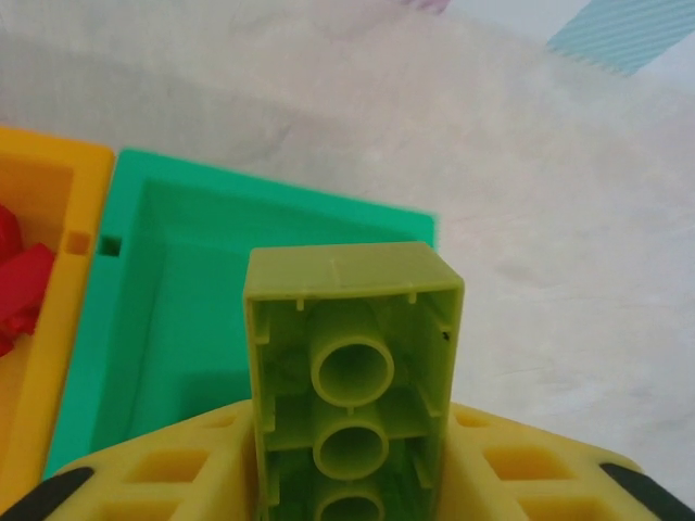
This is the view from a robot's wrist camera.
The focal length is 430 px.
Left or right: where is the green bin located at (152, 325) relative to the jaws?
left
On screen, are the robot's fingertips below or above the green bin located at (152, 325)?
below
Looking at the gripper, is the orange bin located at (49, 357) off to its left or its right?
left
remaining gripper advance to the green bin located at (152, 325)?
approximately 100 mm
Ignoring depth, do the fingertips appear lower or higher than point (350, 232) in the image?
lower
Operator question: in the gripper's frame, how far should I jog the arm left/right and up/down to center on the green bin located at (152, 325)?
90 mm to the left and 43 mm down
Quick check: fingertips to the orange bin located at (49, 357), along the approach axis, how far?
approximately 32 mm
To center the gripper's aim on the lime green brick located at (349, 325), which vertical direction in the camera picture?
up
